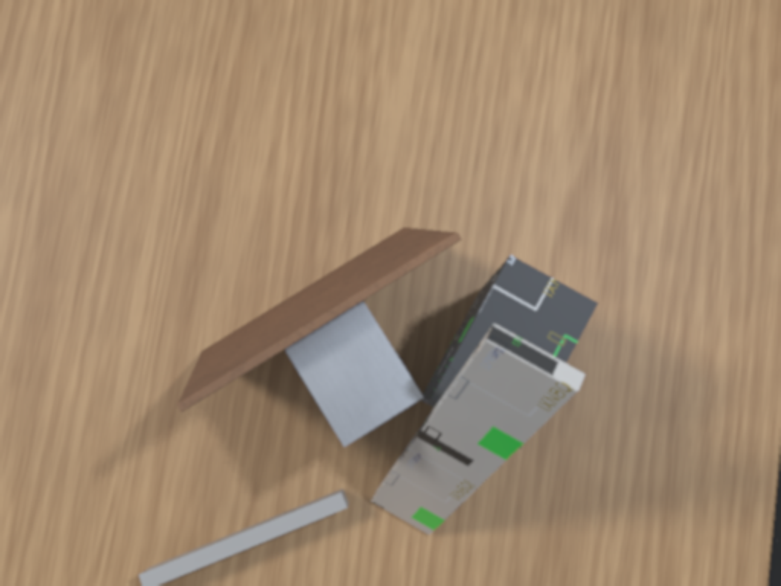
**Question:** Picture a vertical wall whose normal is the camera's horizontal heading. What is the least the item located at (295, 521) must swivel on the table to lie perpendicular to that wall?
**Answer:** 64°

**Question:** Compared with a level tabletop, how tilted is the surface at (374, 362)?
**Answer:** 0°

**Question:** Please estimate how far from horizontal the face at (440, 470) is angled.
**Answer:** 64°

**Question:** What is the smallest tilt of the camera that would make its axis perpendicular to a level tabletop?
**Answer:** 7°

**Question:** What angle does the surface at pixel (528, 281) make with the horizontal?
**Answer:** 0°

